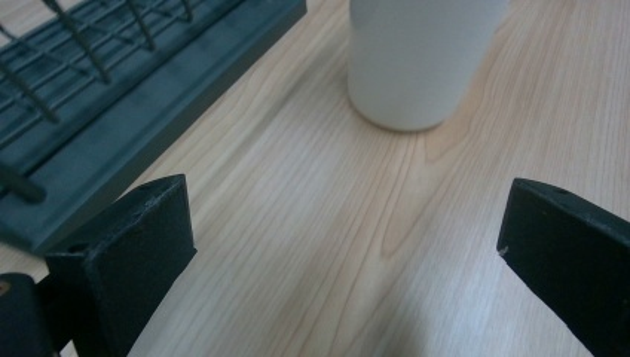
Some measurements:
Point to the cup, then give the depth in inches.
416,60, 5.4 inches

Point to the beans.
can't see any beans

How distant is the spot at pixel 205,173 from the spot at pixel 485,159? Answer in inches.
~5.8 inches

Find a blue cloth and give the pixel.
not visible

